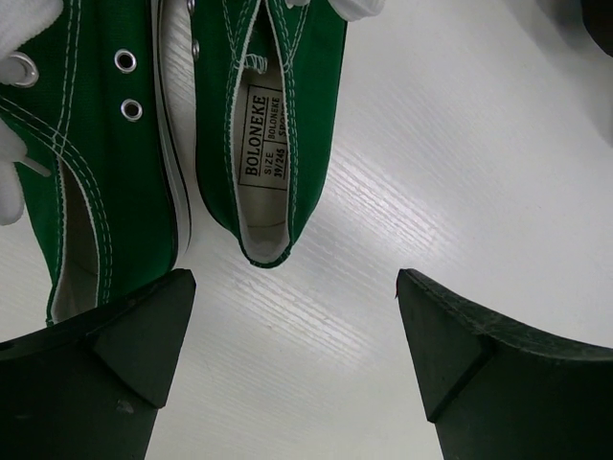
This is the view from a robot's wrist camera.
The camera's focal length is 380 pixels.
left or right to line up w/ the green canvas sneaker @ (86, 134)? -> left
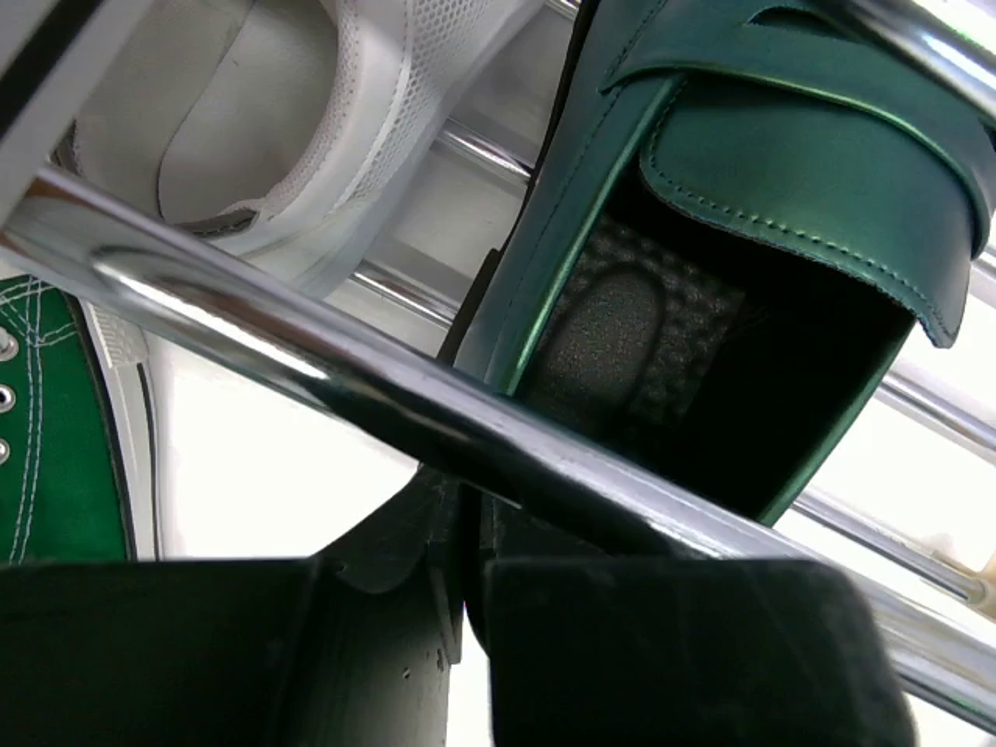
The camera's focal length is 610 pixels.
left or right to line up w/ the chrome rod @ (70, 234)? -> left
